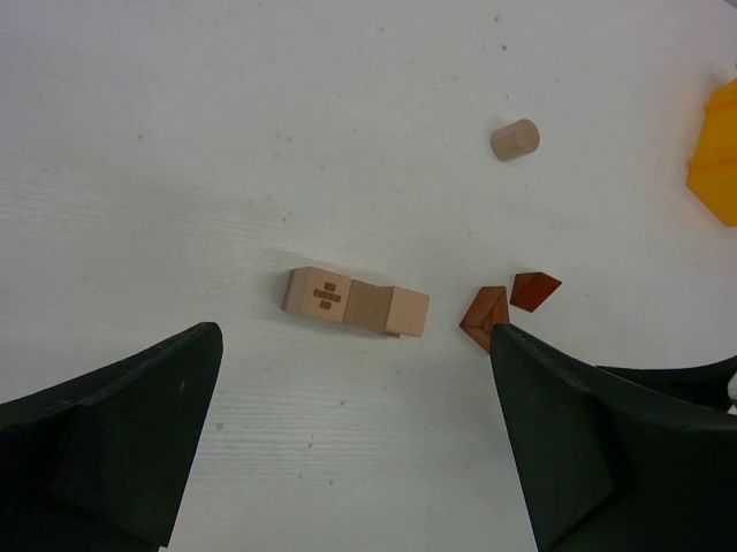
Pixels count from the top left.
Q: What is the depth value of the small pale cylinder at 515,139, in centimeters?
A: The small pale cylinder at 515,139 sits about 38.4 cm away.
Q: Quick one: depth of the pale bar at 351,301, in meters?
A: Looks like 0.289 m.
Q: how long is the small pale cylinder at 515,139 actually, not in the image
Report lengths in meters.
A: My estimate is 0.041 m.
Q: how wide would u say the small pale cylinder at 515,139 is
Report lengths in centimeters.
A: 2.9 cm
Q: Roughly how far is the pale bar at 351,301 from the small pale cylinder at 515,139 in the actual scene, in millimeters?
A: About 213 mm.
